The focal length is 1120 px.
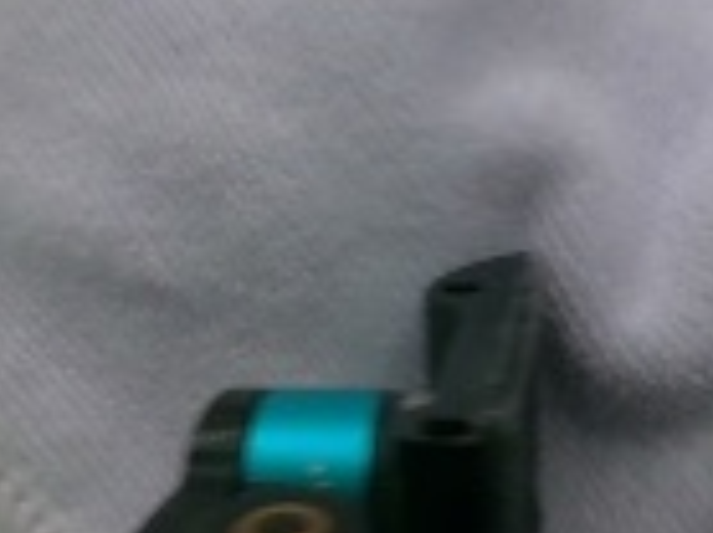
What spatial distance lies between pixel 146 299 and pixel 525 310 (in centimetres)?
3.7

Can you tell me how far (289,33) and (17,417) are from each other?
44mm

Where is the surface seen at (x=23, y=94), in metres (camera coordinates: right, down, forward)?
(-0.031, -0.016, 0.114)

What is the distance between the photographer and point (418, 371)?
0.111 meters

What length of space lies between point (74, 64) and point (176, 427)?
1.46 inches

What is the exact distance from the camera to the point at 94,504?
10.1cm

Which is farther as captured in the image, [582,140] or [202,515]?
[582,140]

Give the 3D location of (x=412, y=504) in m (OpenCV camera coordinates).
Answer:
(0.004, 0.016, 0.075)

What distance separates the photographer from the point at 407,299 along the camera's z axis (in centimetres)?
11.2

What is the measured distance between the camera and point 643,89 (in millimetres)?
120

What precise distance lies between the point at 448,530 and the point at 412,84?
5.4 cm

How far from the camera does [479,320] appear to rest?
0.299 ft

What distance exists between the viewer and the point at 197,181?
0.111 metres

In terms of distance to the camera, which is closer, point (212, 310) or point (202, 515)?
point (202, 515)

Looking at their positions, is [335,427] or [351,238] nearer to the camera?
[335,427]

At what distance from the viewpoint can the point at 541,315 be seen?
103mm

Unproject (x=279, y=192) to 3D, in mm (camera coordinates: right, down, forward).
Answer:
(-7, -7, 111)

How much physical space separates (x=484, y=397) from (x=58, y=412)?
0.141ft

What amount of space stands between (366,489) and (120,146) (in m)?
0.048

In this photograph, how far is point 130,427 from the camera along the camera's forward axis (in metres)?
0.104

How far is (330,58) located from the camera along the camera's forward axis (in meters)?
0.114
